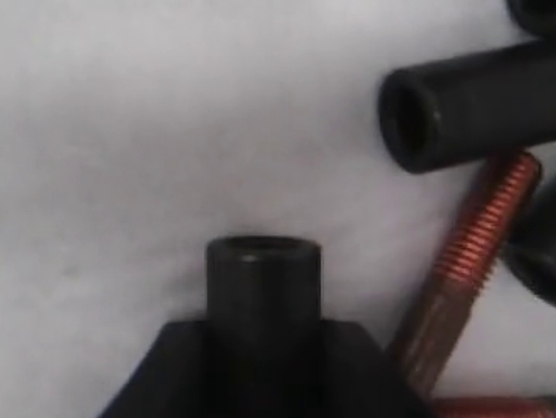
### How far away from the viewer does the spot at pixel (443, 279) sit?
About 0.120 meters.

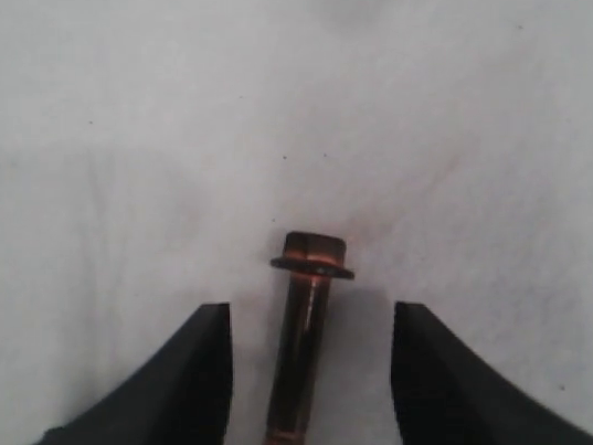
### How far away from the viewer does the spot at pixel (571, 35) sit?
About 0.139 meters.

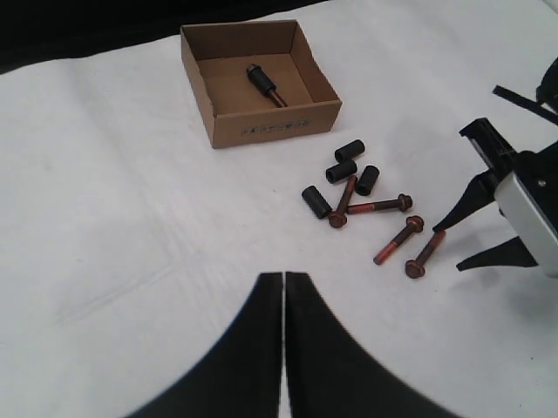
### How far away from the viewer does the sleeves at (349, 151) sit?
About 0.486 meters.

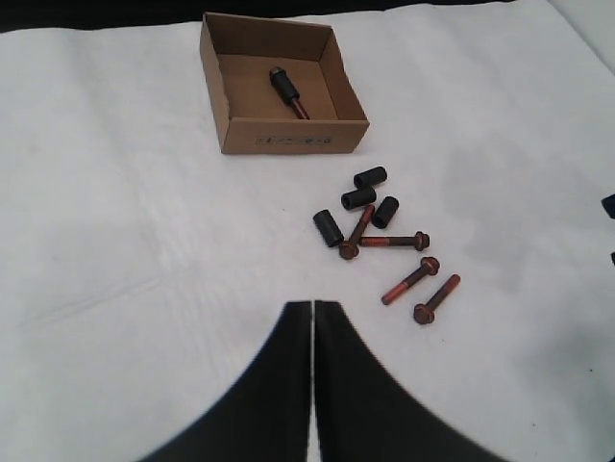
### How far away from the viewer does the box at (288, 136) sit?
About 0.464 meters.

